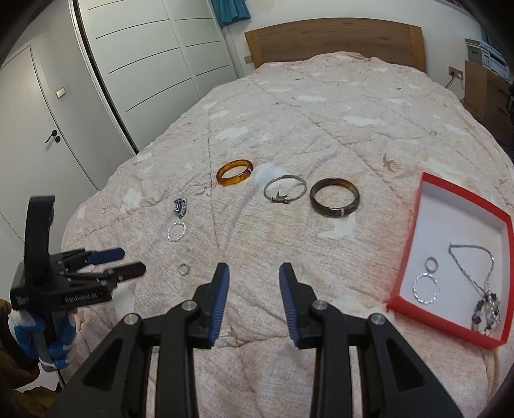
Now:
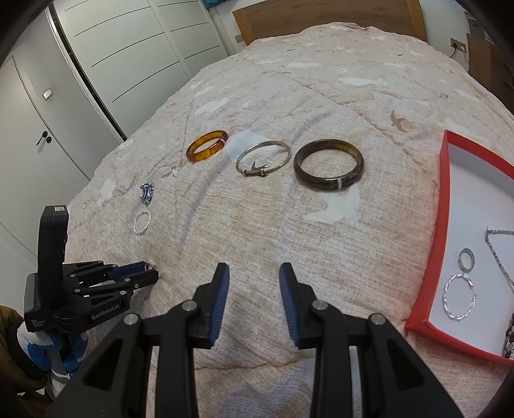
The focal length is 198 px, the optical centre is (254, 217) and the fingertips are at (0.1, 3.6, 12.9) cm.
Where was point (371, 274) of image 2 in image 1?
[362, 271]
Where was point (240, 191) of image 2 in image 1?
[270, 213]
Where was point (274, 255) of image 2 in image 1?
[299, 258]
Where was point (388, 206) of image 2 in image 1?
[374, 228]
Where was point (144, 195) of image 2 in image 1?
[177, 208]
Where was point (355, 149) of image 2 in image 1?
[354, 186]
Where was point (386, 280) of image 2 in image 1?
[372, 275]
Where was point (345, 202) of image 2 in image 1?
[346, 225]
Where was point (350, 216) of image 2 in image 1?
[349, 234]
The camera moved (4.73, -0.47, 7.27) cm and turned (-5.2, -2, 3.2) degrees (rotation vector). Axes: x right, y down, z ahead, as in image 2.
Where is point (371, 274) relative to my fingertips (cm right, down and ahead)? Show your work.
Match in image 1: (362, 271)
Lens distortion: large, but it has little effect on this depth
Without the rotation = (362, 271) rotated by (5.2, 2, -3.2) degrees = (371, 247)
Parallax in y = 247 - 274 = -27 px
Pixels from centre = 247 - 217 = 30 px
Depth = (focal length × move down - pixels from centre × move ahead) / parallax = (198 × (-0.47) - 30 × 7.27) / (-27) = (-93.06 - 218.1) / (-27) = -311.16 / (-27) = 11.5 cm
Right of the camera ≈ 8.0 cm
Down from the camera ≈ 3.9 cm
Offset = (right, down, depth) - fingertips = (8.0, 3.9, 11.5) - (0.1, 3.6, 12.9) = (7.9, 0.3, -1.4) cm
Between the fingers? no
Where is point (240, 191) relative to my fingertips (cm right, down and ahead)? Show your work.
Match in image 1: (270, 213)
Lens distortion: small
Without the rotation = (270, 213) rotated by (5.2, 2, -3.2) degrees = (276, 194)
Parallax in x = 276 - 240 = 36 px
Pixels from centre = 276 - 254 = 22 px
Depth = (focal length × move right - pixels from centre × move ahead) / parallax = (198 × 4.73 - 22 × 7.27) / 36 = (936.54 - 159.94) / 36 = 776.6 / 36 = 21.6 cm
Right of the camera = (x - centre x) × depth / focal length = (240 - 254) × 21.6 / 198 = -1.5 cm
Down from the camera = (y - centre y) × depth / focal length = (191 - 217) × 21.6 / 198 = -2.8 cm
Offset = (right, down, depth) - fingertips = (-1.5, -2.8, 21.6) - (0.1, 3.6, 12.9) = (-1.6, -6.4, 8.7) cm
Between the fingers? no
